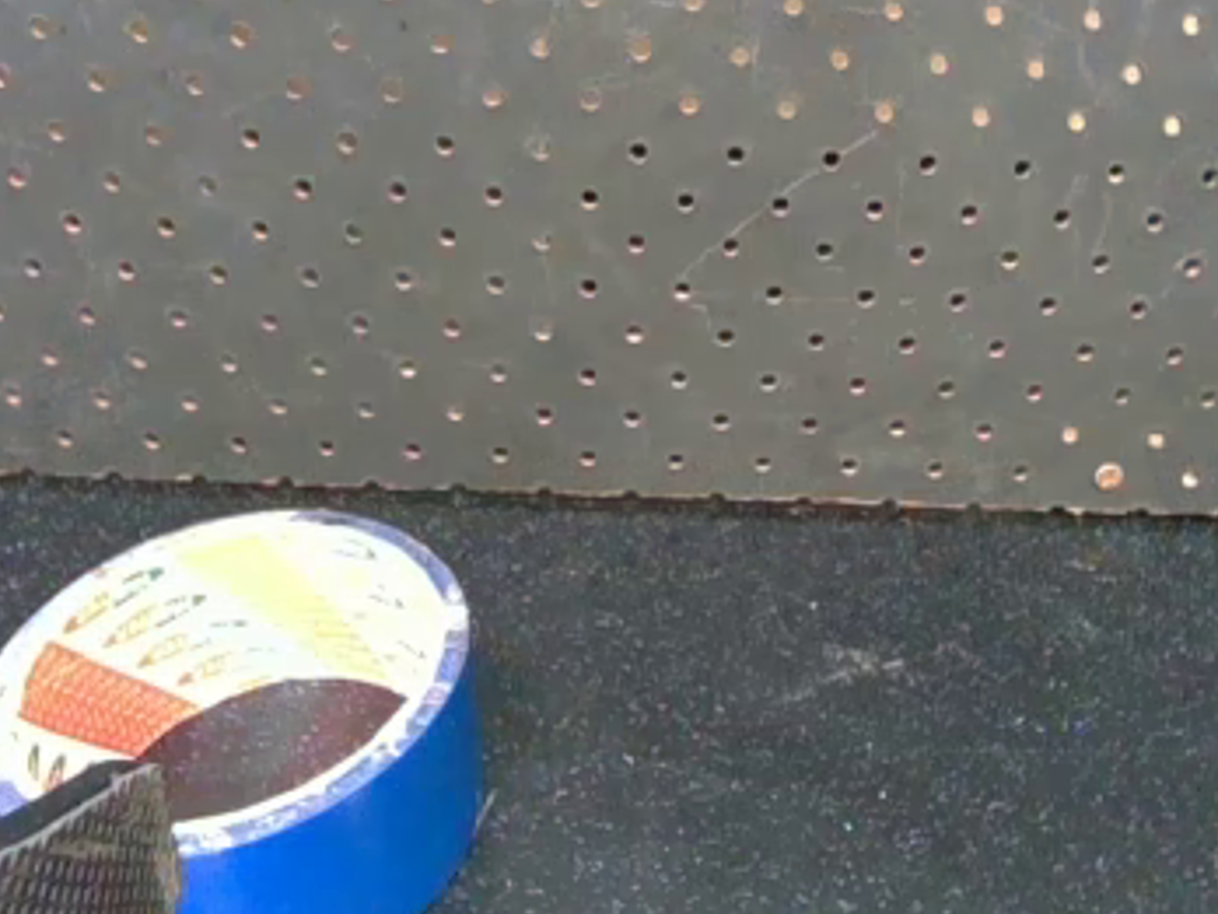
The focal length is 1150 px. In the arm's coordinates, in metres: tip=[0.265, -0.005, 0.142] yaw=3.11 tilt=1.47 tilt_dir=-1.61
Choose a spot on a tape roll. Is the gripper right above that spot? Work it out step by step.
Tape roll: pixel (257, 730)
Going straight down, the gripper lands: below the picture
Offset right in the picture ≈ -0.101 m
Offset up in the picture ≈ 0.116 m
Picture right, in the arm's axes = (cos(yaw), sin(yaw)) = (cos(3.11), sin(3.11)) = (-1.000, 0.032)
Picture up, in the arm's axes = (-sin(yaw), cos(yaw)) = (-0.032, -1.000)
Move = offset right · picture right + offset up · picture up = -0.101 · (-1.000, 0.032) + 0.116 · (-0.032, -1.000) = (0.097, -0.119) m
Target = tip + move = (0.265, -0.005) + (0.097, -0.119) = (0.362, -0.124) m
Distance to move = √(0.097² + (-0.119)²) = 0.154 m
Lined up (within 0.02 m)? 0.154 ≥ 0.02, so no
